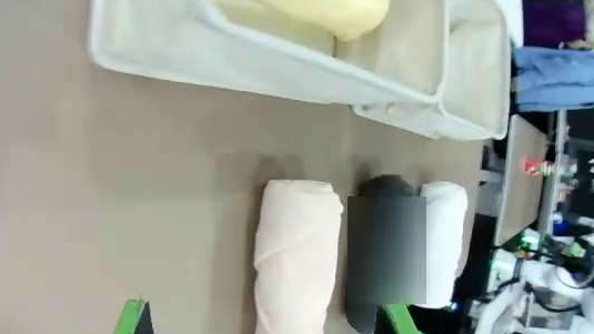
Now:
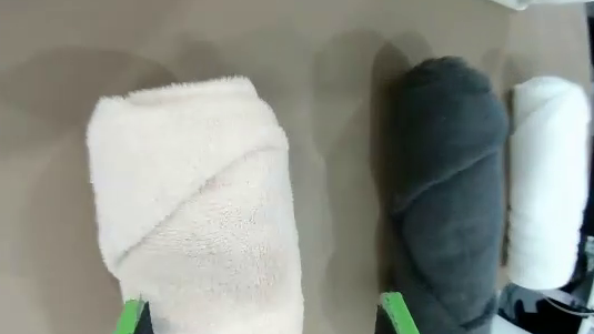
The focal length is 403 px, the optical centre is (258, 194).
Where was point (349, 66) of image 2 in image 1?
[346, 173]
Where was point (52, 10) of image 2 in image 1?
[245, 129]
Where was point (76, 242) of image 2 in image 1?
[232, 246]
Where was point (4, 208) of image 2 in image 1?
[208, 224]
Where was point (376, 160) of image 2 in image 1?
[349, 222]
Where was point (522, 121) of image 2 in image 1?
[425, 207]
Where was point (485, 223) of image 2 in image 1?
[403, 259]
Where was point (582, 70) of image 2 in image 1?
[472, 172]
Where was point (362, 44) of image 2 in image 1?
[353, 163]
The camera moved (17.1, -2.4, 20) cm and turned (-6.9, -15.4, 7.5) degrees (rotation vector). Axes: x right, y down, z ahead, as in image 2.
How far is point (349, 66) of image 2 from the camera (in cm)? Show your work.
In image 1: (346, 173)
Lens distortion: too large to triangulate
Depth by eye ≈ 24.1 cm
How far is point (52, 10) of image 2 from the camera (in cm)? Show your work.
In image 1: (245, 129)
Lens distortion: too large to triangulate
Depth by eye ≈ 15.7 cm
